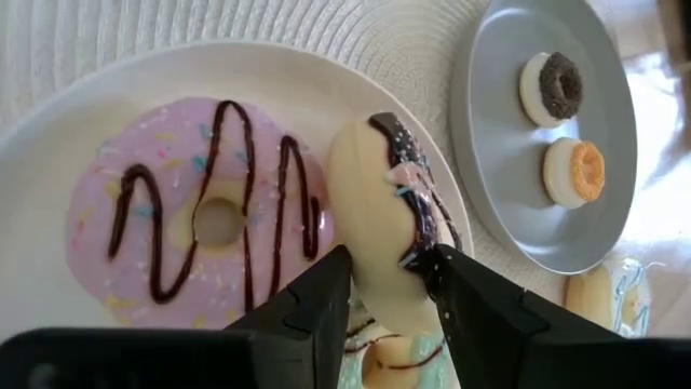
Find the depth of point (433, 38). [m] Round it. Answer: It's 0.21 meters away.
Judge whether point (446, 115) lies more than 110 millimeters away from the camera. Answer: yep
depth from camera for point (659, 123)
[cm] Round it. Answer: It's roughly 37 centimeters from the lens.
